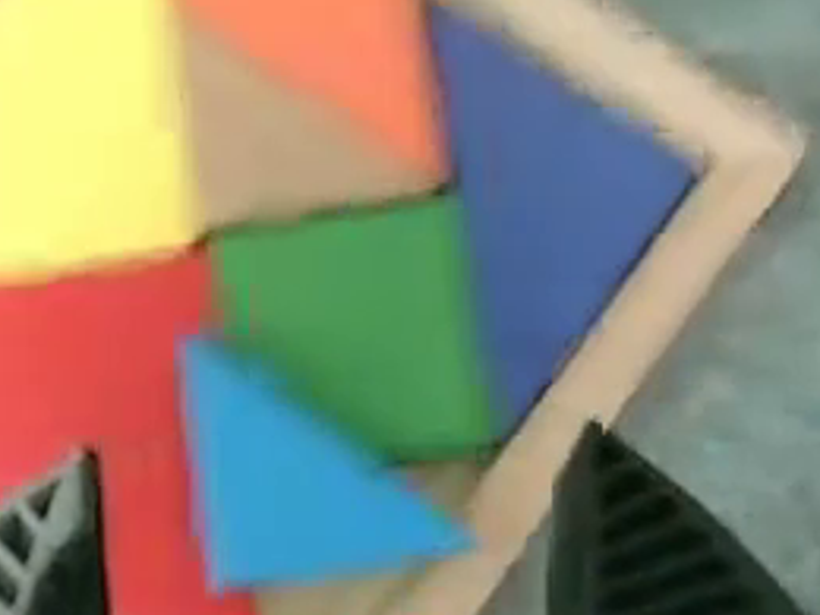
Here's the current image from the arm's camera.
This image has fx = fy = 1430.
1. How far into the scene is the tan triangle at [272, 156], counting from the camera? In inches, please. Roughly is fine. Answer in a sentence.
The scene depth at the tan triangle at [272, 156] is 8 inches.
2. I want to know how far the green square is from the camera. In inches, please. Roughly is fine. Answer in a sentence.
The green square lies at roughly 8 inches from the camera.
